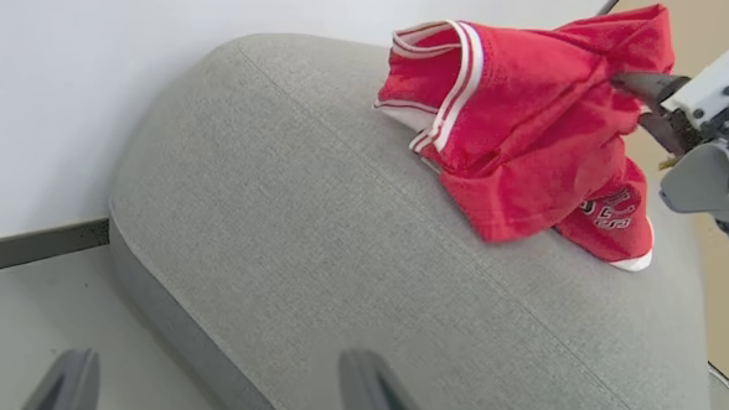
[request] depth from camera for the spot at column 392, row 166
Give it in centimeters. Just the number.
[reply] 48.6
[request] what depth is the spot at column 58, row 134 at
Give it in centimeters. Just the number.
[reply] 51.5
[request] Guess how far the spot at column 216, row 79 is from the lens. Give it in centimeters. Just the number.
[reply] 52.1
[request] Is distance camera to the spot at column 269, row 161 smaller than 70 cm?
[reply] Yes
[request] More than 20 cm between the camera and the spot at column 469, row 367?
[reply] Yes
